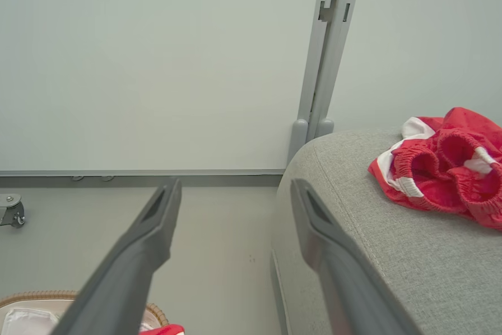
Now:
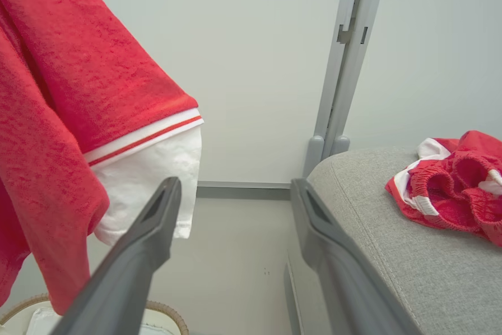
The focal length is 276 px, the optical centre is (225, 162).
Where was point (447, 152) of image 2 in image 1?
[432, 131]
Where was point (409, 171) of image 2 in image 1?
[393, 152]
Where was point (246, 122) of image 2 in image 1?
[228, 106]
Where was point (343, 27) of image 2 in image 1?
[325, 4]
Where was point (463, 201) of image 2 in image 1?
[448, 181]
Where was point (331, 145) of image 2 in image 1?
[315, 128]
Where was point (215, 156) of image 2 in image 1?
[197, 143]
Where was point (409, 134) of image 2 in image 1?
[392, 111]
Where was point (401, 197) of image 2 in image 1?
[385, 179]
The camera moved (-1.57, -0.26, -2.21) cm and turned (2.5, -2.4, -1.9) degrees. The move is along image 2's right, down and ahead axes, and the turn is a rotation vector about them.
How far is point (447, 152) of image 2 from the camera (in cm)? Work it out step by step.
In image 1: (432, 131)
Lens distortion: too large to triangulate
Depth ≈ 36.5 cm
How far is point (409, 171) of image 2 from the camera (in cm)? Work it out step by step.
In image 1: (393, 152)
Lens distortion: small
Corrected for the turn = (393, 152) rotated by (-2.5, 2.4, 1.9) degrees = (409, 170)
Parallax in y = 170 - 171 = -1 px, too small to triangulate
Depth ≈ 31.3 cm
